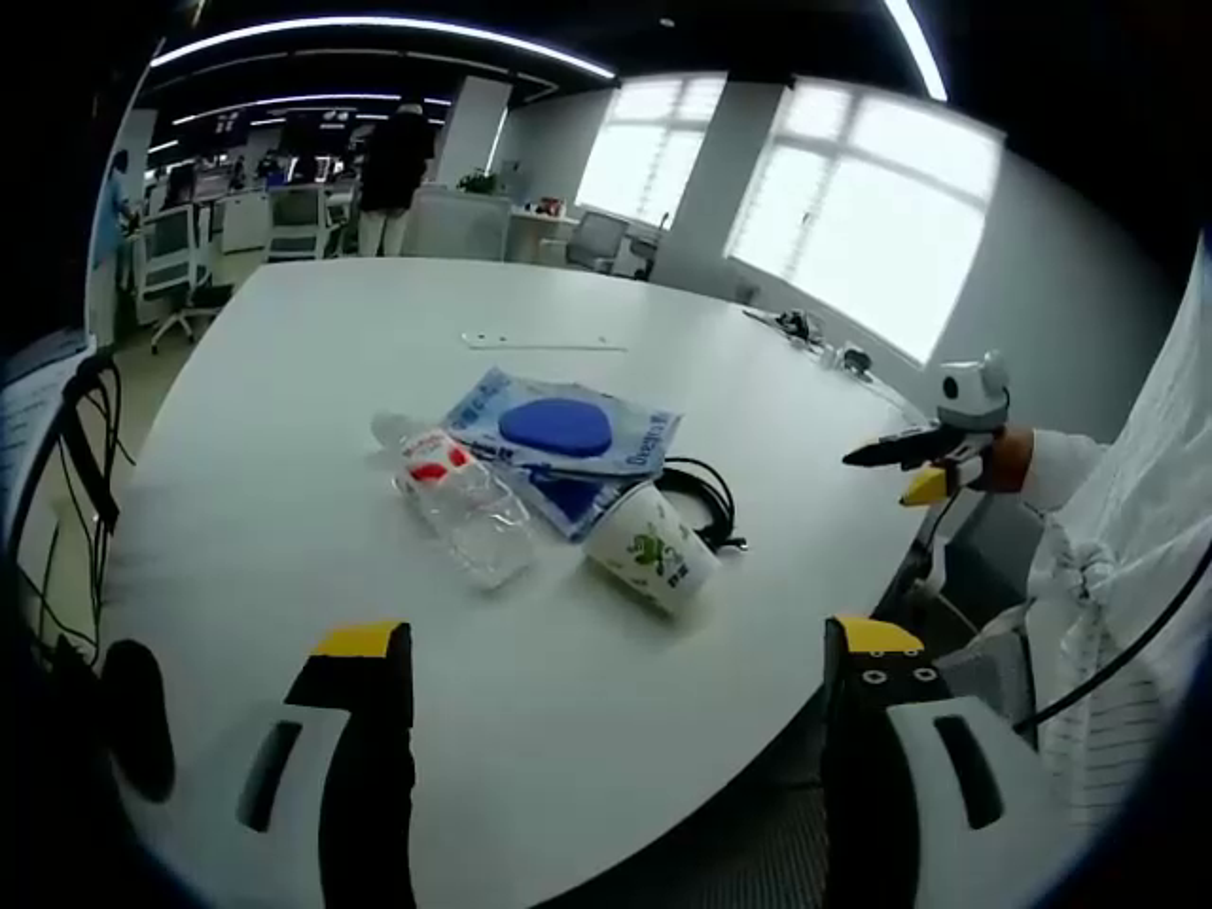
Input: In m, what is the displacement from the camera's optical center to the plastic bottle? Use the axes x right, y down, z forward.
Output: [-0.091, 0.043, 0.249]
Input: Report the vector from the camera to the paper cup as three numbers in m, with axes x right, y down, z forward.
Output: [0.016, 0.060, 0.264]
